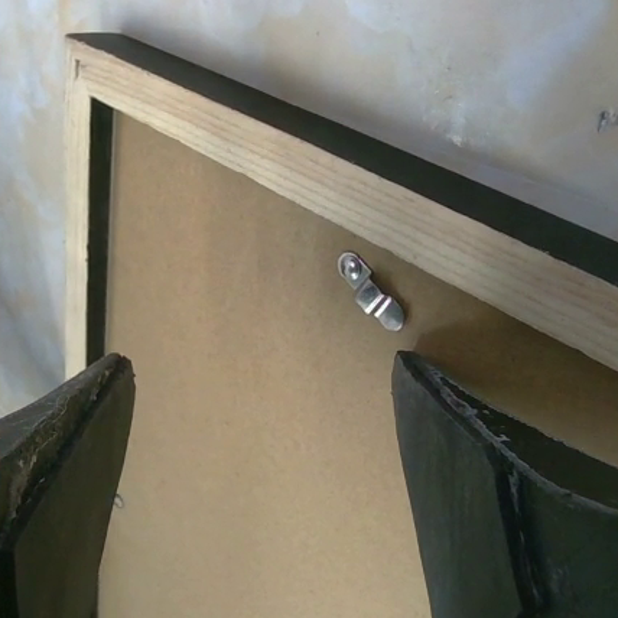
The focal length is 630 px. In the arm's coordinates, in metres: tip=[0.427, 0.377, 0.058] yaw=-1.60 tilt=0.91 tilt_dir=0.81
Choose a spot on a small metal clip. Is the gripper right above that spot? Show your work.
Small metal clip: pixel (379, 303)
Spot straight below the gripper: (327, 335)
Gap right in the image ~ 0.017 m
Gap up in the image ~ 0.013 m
Image right, in the arm's axes = (cos(yaw), sin(yaw)) = (cos(-1.60), sin(-1.60)) = (-0.029, -1.000)
Image up, in the arm's axes = (-sin(yaw), cos(yaw)) = (1.000, -0.029)
Move = gap right * image right + gap up * image up = 0.017 * (-0.029, -1.000) + 0.013 * (1.000, -0.029) = (0.013, -0.017) m
Goal = tip + move = (0.427, 0.377) + (0.013, -0.017) = (0.440, 0.360) m
Length of the move = sqrt(0.013**2 + (-0.017)**2) = 0.021 m
Lined up (within 0.02 m)? 0.021 >= 0.02, so no
